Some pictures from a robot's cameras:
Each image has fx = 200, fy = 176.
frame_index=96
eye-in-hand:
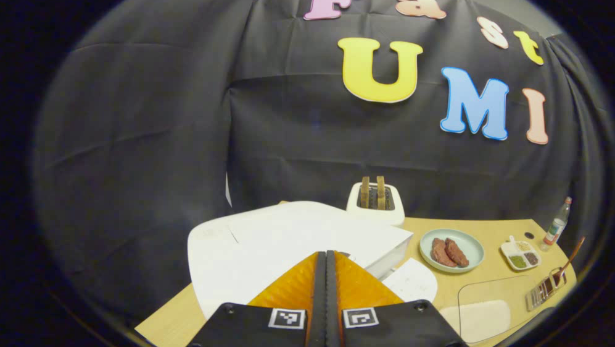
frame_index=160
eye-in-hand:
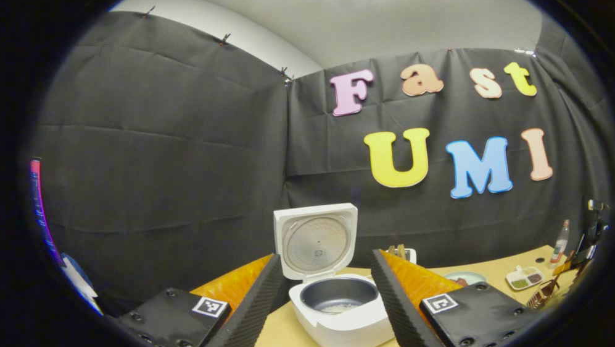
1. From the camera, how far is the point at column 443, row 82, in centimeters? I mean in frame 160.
~82.4 cm
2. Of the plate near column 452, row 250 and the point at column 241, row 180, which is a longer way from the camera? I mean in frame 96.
the point at column 241, row 180
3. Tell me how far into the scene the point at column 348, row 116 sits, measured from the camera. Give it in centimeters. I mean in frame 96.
~71.6 cm
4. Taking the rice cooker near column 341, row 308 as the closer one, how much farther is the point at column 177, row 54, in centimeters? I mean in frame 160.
~16.7 cm
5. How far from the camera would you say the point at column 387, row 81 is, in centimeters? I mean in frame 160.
~101.9 cm
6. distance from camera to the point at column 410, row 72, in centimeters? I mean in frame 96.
~59.4 cm
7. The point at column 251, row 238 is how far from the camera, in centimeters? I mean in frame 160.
~98.1 cm
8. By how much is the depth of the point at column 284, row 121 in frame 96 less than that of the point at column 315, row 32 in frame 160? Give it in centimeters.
128.4 cm
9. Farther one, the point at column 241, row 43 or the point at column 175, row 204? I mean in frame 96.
the point at column 241, row 43
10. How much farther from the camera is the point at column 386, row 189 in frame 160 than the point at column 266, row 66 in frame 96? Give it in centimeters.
17.7 cm
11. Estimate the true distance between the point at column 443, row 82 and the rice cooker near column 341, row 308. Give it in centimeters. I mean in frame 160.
~134.0 cm
